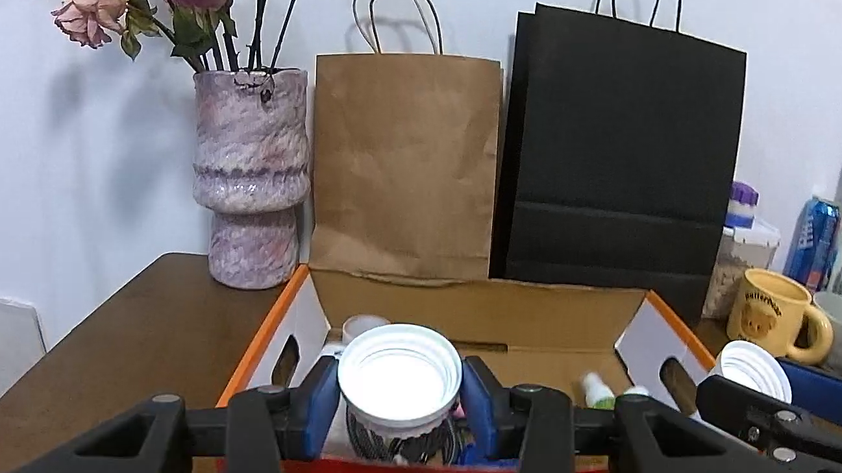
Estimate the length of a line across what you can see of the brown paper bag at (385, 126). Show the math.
True size ≈ 20.6 cm
Edges: (315, 121), (497, 134)
Size in the image = √((497 − 315)² + (134 − 121)²) = 182 px
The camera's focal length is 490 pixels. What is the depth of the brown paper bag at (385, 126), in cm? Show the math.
Distance from the camera = focal length × true size ÷ size in the image = 490 × 20.6 ÷ 182 = 55.5 cm
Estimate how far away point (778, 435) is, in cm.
10.9
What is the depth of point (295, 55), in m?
0.548
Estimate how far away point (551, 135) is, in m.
0.457
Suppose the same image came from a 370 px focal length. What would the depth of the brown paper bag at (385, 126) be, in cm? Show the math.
Distance from the camera = focal length × true size ÷ size in the image = 370 × 20.6 ÷ 182 = 41.9 cm
